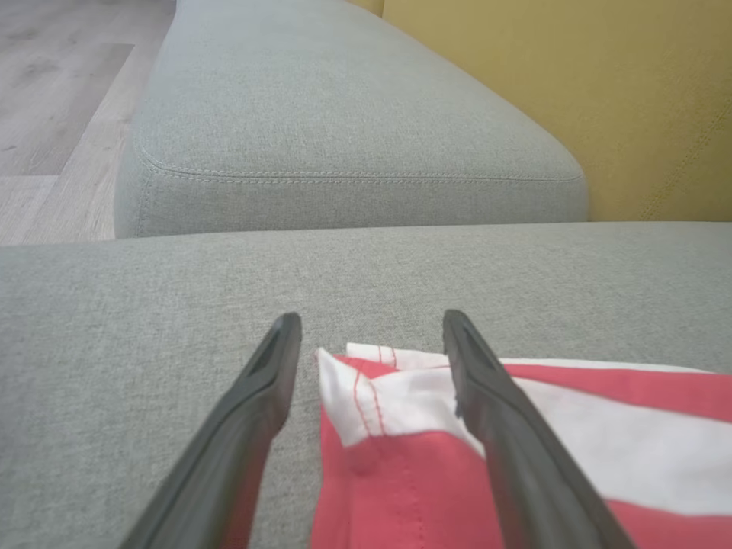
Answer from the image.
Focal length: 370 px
[request] How much farther off is the surface at (31, 59) than the surface at (335, 34) (cm)?
[reply] 75.3
[request] Looking from the camera, how much further away is the surface at (537, 70) than the surface at (690, 74) (cm)?
[reply] 20.2
[request] Is the surface at (32, 97) less than 200 cm away from where the picture was taken?
[reply] yes
[request] Estimate how far from the lens the yellow backrest at pixel (606, 100) is. Answer in cm.
[reply] 50.1
